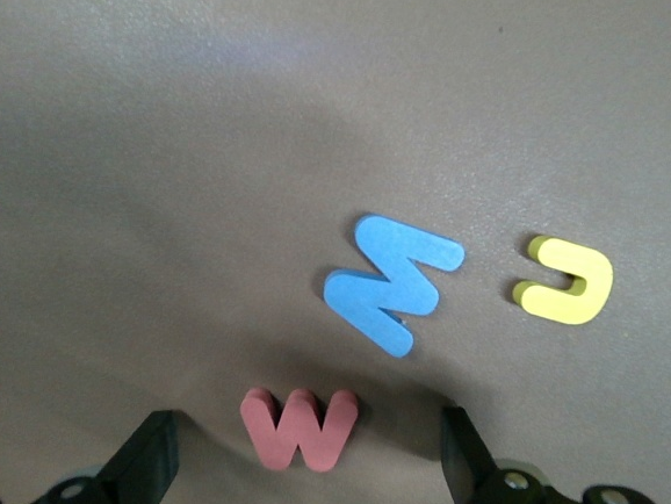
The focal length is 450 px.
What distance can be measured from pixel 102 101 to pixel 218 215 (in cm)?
4.7

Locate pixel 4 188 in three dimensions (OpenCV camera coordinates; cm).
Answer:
(-10.0, -1.9, 13.5)

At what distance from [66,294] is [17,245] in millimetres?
21

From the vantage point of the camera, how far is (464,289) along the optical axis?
0.455 ft

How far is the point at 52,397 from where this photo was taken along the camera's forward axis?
0.474 feet

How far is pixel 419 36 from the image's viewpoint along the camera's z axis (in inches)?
5.04

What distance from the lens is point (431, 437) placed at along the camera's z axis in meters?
0.15

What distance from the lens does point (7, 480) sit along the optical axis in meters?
0.15

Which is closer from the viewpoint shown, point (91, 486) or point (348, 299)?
point (91, 486)

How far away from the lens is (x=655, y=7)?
12.6cm

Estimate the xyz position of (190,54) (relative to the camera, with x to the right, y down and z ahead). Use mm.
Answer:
(-42, -57, 129)

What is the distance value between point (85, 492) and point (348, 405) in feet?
0.23

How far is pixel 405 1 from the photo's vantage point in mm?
127

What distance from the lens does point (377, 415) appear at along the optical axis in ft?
0.47

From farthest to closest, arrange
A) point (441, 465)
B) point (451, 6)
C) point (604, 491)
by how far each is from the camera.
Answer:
point (441, 465), point (451, 6), point (604, 491)

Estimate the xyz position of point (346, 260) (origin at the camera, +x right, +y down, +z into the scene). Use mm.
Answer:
(3, 3, 138)

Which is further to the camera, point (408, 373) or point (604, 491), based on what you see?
point (408, 373)

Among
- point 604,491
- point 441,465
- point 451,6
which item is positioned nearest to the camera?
point 604,491

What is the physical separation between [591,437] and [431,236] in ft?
0.29

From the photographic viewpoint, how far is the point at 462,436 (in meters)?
0.13

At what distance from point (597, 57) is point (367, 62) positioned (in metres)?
0.07

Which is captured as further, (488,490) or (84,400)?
(84,400)

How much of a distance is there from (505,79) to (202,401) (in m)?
0.14
